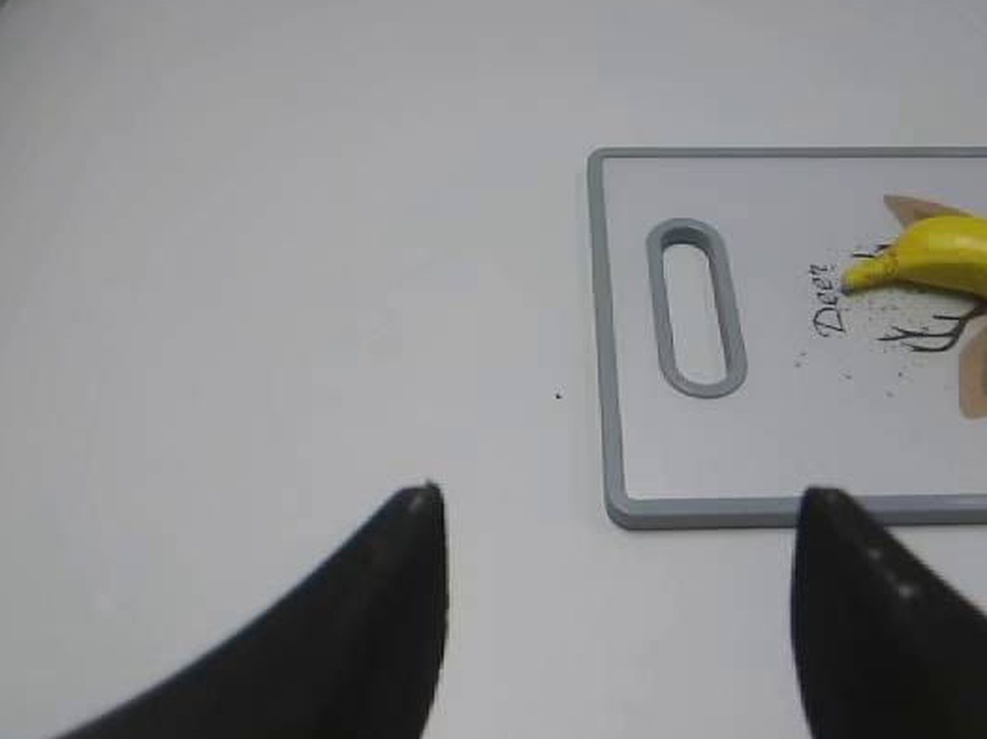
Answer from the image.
<question>Is the cutting board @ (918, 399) on the left or right of the gripper as seen in the photo?</question>
<answer>Right.</answer>
<question>Compute the depth of the cutting board in camera coordinates. Measure in inches. No need to be exact. Spell it out.</question>
<answer>Sixteen inches.</answer>
